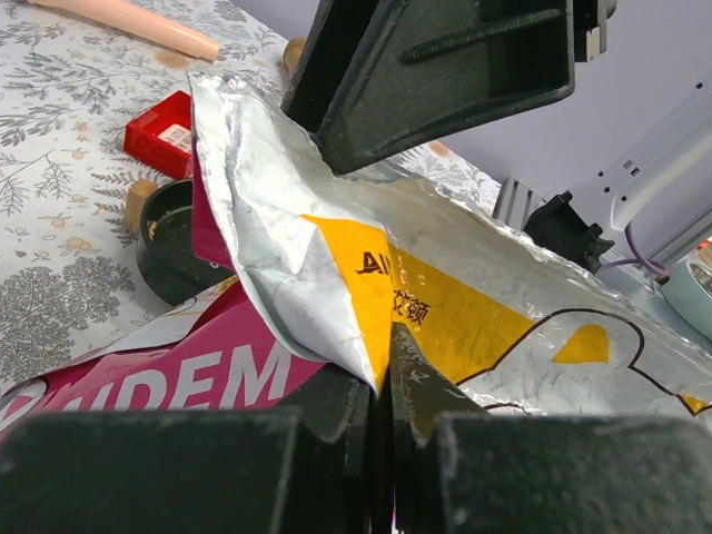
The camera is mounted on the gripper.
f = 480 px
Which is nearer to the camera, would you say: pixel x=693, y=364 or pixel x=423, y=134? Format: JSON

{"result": "pixel x=423, y=134"}

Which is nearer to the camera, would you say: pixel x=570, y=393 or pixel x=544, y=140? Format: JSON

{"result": "pixel x=570, y=393"}

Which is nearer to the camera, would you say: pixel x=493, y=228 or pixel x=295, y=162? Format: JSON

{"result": "pixel x=295, y=162"}

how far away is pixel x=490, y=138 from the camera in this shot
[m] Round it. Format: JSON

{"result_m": 0.81}

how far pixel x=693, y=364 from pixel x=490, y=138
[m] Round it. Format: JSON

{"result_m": 0.70}

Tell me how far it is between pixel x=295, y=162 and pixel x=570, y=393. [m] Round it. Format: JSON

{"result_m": 0.13}

